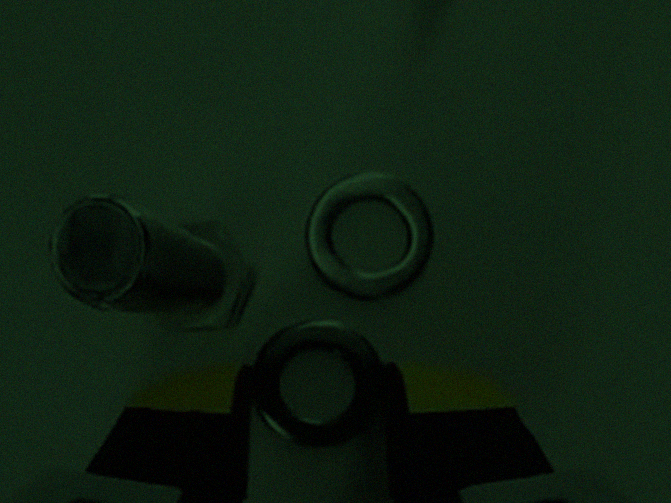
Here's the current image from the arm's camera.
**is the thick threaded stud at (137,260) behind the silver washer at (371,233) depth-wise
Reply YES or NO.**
NO.

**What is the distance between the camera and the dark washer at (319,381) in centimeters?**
13.7 centimetres.

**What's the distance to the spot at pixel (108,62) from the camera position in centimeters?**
14.5 centimetres.

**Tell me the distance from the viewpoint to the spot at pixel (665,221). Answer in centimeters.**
14.3 centimetres.

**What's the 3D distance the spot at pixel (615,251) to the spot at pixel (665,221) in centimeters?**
2.6 centimetres.

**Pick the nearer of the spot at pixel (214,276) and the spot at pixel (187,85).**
The spot at pixel (214,276).

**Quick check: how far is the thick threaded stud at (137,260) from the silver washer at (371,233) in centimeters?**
8.3 centimetres.

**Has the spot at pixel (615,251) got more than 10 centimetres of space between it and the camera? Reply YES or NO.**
YES.

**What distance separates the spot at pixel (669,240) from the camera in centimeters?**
14.3 centimetres.

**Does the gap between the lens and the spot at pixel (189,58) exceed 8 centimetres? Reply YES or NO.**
YES.

